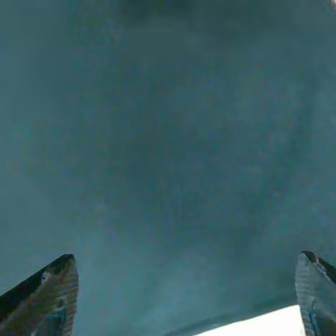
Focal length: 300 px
For alignment with the cloth located at (170, 140), how should the TCP move across and up or down in its own frame? A rough figure will do. 1 cm to the left and 0 cm up should do it.
What's the range from the camera to the cloth located at (170, 140)? A rough figure will do. It's about 21 cm away.
